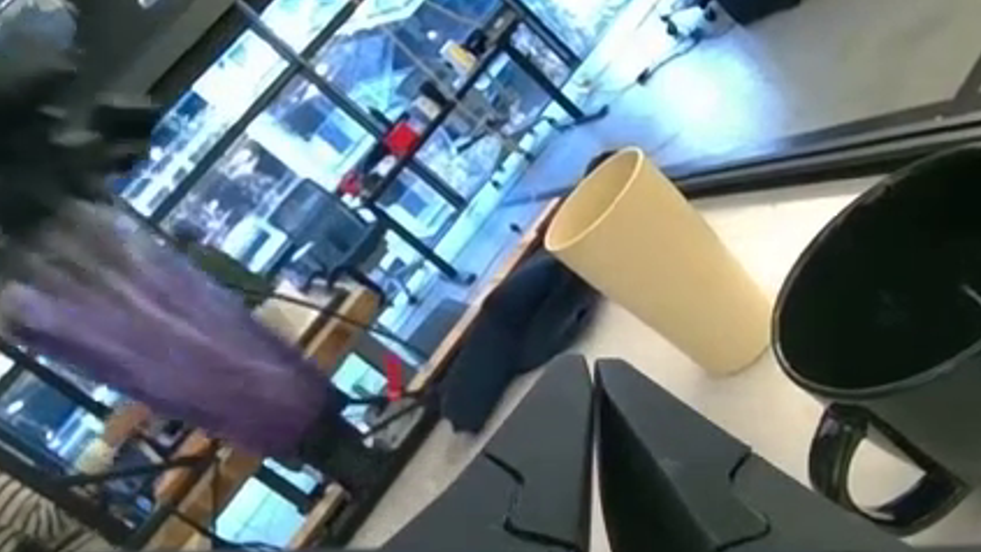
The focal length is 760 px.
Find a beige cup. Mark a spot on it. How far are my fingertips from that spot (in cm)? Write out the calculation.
Where the fingertips would meet: pixel (613, 391), depth ≈ 10.9 cm
Beige cup: pixel (629, 237), depth ≈ 40.6 cm
Forward = object depth − fingertip depth = 40.6 − 10.9 = 29.7 cm
Right of the fingertips ≈ 3.8 cm
Down from the fingertips ≈ -3.2 cm
Distance = √(forward² + right² + down²) = √(29.7² + 3.8² + (-3.2)²) = 30.1 cm
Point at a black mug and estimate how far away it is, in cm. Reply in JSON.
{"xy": [965, 323], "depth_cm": 29.5}
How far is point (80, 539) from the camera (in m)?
1.64
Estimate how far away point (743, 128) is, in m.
3.16
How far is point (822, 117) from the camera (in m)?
2.70
